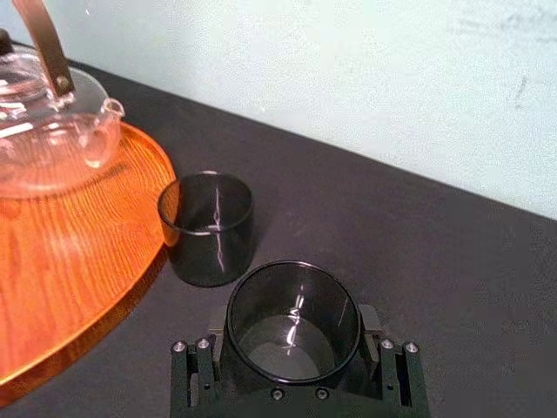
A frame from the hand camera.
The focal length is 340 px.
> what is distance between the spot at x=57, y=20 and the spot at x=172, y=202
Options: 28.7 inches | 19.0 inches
19.0 inches
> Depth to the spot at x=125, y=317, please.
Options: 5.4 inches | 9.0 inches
9.0 inches
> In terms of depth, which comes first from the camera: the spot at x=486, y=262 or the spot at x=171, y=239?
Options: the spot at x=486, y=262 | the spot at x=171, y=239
the spot at x=171, y=239
